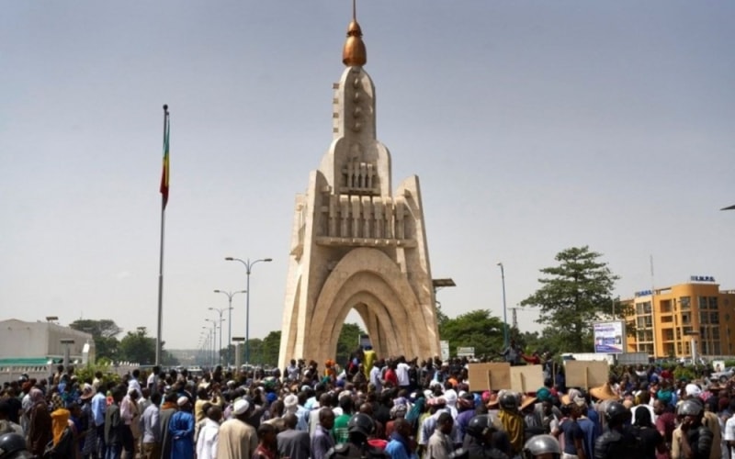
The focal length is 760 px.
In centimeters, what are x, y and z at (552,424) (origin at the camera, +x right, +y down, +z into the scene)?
(274, 289, 1127)

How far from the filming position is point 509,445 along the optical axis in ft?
26.5

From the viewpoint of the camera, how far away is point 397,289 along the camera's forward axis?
36.0 metres

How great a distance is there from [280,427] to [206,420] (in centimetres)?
139

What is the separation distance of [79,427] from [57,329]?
6573cm

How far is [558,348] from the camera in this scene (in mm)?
60500

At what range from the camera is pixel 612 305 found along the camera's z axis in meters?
57.5

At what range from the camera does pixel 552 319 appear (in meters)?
59.0

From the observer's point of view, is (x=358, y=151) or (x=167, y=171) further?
(x=358, y=151)

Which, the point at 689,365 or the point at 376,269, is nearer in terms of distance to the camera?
the point at 376,269

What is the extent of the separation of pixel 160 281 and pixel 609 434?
18.4 metres

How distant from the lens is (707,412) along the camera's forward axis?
37.9 feet

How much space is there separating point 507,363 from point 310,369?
767 cm

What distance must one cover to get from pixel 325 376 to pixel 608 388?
10.1m

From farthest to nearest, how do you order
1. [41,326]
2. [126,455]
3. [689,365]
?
[41,326], [689,365], [126,455]

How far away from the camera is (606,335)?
4578 centimetres

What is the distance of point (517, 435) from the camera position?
10.1 meters

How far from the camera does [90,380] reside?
28.9 metres

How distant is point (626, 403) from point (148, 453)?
807cm

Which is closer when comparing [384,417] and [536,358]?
[384,417]

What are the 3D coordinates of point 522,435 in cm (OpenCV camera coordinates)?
(207, 276, 1020)

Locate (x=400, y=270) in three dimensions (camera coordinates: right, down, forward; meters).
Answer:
(1.54, 1.94, 36.09)

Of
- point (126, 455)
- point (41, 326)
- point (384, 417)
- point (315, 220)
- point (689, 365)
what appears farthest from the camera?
point (41, 326)
